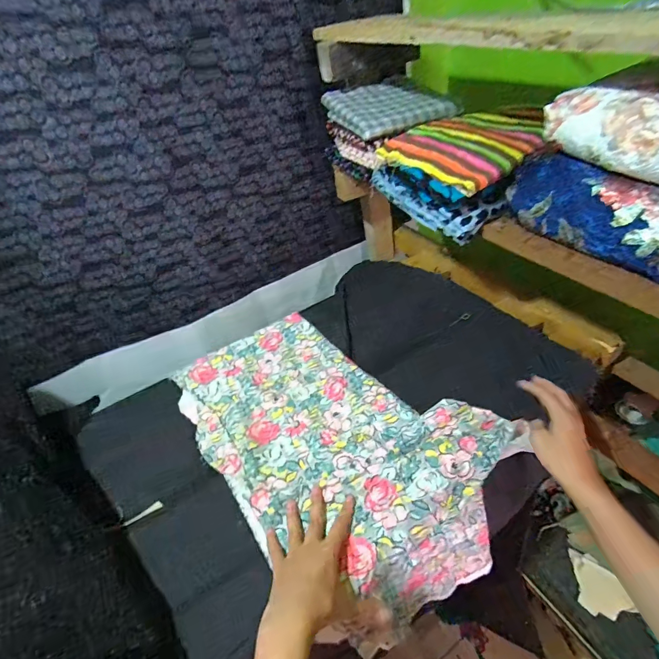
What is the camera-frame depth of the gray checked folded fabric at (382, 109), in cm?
70.0
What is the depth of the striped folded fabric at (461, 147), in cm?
59.9
